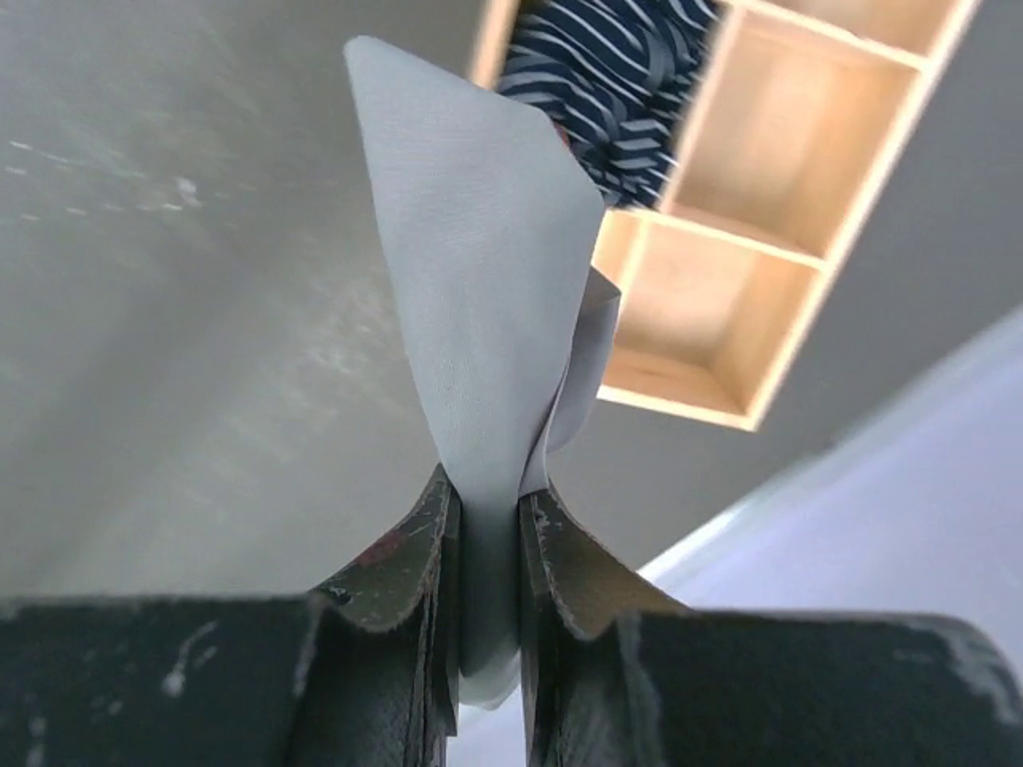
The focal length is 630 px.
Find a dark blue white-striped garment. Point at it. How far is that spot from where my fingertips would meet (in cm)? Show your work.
Where the fingertips would meet: pixel (495, 473), depth: about 14.9 cm
Dark blue white-striped garment: pixel (613, 67), depth: about 21.4 cm
Forward = object depth - fingertip depth = 21.4 - 14.9 = 6.5 cm
Right of the fingertips: about 3.9 cm
Down from the fingertips: about -13.0 cm
Distance = sqrt(forward^2 + right^2 + down^2) = sqrt(6.5^2 + 3.9^2 + (-13.0)^2) = 15.0 cm
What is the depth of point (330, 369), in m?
0.32
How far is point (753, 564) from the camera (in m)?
0.42
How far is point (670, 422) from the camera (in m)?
0.35
